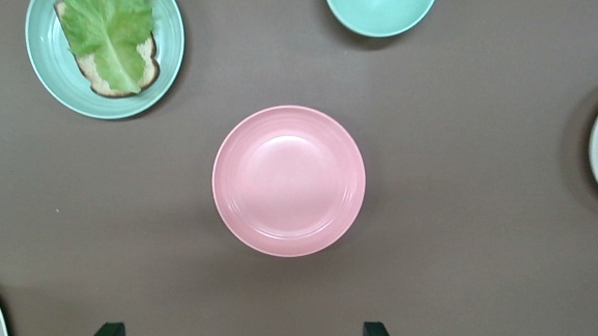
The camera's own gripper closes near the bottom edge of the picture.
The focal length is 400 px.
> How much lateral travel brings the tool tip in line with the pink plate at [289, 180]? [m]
Right by 0.035 m.
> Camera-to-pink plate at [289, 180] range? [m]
Approximately 0.540 m.
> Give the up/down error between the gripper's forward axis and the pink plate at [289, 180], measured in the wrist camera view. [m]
Up by 0.027 m.
